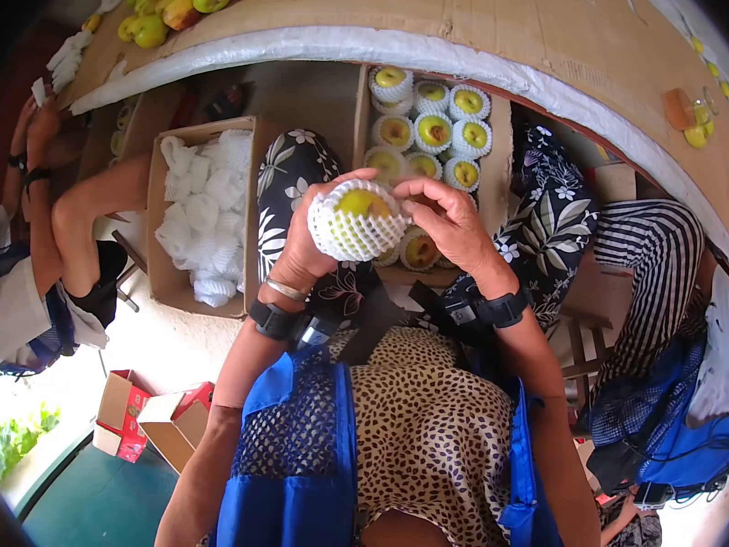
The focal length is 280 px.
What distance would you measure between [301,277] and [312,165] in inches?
6.99

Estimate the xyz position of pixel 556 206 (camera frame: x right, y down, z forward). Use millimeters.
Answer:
(276, -100, 327)

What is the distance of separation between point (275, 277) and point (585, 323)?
836 mm

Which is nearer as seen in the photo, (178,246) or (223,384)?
(223,384)

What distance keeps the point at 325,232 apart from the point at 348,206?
0.03m

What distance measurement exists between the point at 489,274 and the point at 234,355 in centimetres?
28.6

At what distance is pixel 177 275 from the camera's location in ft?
1.87

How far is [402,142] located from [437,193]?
0.30 m

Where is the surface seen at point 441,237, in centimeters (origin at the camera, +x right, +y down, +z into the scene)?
(7.2, -3.5, 25.6)

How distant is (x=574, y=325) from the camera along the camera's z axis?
0.63 meters

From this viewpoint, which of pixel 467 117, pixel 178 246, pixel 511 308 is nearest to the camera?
pixel 511 308

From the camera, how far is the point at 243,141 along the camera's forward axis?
0.48 meters

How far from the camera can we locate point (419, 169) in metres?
0.54

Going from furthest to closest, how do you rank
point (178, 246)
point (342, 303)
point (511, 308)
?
point (178, 246)
point (342, 303)
point (511, 308)

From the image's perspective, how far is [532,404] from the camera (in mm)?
231

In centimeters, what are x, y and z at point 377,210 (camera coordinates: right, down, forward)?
(1.2, -5.9, 25.6)

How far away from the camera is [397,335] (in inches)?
12.81

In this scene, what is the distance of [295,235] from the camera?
0.27 m

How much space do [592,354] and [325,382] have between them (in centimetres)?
83.5

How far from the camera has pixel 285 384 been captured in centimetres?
22.1

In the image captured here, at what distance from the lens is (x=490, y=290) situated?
271 mm
